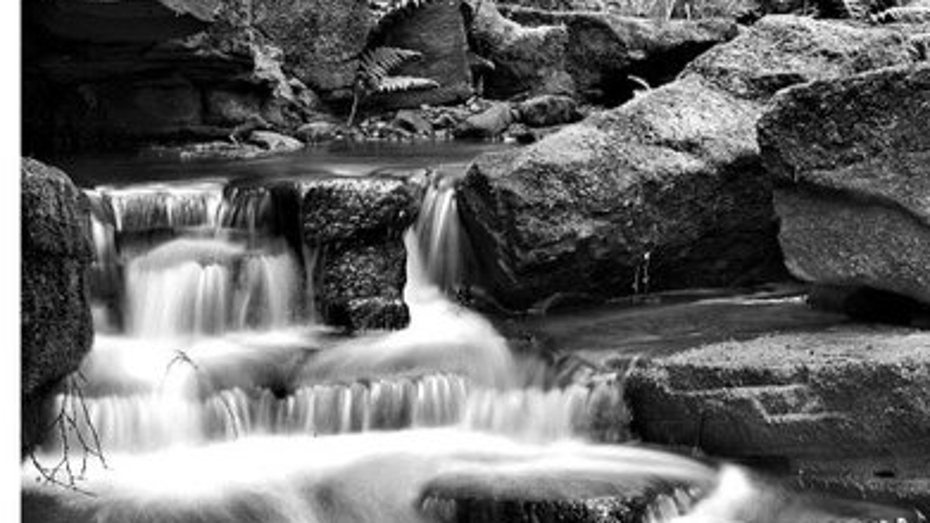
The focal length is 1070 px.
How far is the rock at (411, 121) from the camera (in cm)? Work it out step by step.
Edge pixels: (396, 111), (432, 130)
Actual span: about 39.8 cm
Span in the image = sqrt((432 - 396)^2 + (130 - 111)^2) = 41 px
Depth = focal length * actual span / span in the image = 1070 * 39.8 / 41 = 1038.7 cm
